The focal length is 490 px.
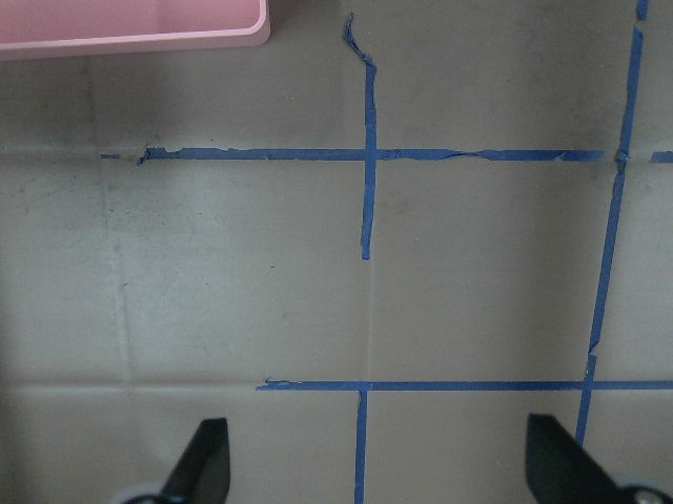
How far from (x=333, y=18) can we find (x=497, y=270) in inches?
11.13

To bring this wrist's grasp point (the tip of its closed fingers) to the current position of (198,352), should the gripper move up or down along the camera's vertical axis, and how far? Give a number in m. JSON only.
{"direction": "down", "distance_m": 0.046}

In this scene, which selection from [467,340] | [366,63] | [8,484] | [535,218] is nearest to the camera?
[366,63]

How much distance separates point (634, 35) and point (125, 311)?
546 mm

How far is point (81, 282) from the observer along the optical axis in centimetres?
48.5

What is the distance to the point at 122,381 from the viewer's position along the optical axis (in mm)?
512

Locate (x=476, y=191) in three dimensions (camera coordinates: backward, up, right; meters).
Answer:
(-0.468, 0.058, 0.132)

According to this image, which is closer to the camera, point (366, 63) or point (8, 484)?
point (366, 63)

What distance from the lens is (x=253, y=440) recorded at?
531 millimetres

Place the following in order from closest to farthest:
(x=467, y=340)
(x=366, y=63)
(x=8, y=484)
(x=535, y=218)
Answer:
(x=366, y=63), (x=535, y=218), (x=467, y=340), (x=8, y=484)

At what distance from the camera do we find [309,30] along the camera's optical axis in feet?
1.413

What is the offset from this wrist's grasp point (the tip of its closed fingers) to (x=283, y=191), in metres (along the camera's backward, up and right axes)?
(-0.305, 0.115, -0.064)

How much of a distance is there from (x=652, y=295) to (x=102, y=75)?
1.876 feet

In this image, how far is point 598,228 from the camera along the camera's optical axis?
1.569ft

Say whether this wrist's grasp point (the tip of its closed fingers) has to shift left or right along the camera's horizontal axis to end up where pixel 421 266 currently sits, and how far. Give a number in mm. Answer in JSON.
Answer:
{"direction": "right", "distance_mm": 70}

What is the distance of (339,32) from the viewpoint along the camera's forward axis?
0.431m

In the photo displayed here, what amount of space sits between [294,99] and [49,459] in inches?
18.48

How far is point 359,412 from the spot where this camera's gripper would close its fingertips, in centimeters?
38.3

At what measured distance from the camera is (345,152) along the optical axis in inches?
18.01

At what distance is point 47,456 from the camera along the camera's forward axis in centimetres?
53.3

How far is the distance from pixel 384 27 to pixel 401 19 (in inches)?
0.64

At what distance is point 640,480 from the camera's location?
55.2 cm

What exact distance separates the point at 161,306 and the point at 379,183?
0.817 feet

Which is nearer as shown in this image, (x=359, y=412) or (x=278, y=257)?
(x=278, y=257)

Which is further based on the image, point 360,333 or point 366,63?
point 360,333

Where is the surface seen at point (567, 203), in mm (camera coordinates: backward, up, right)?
(-472, 47, 220)

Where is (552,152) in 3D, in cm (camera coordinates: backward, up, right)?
(-46.0, 9.4, 20.1)
